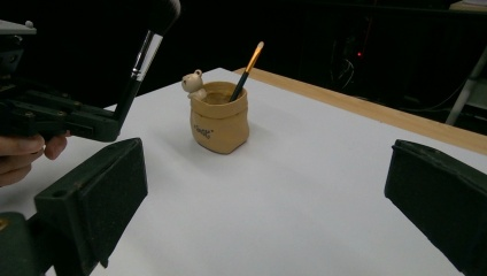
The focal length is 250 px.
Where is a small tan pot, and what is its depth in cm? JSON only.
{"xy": [218, 122], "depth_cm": 31.5}
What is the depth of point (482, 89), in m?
1.224
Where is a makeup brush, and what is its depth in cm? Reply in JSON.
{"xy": [239, 86], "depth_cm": 32.9}
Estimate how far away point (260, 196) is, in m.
0.277
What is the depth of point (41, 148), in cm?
24.9
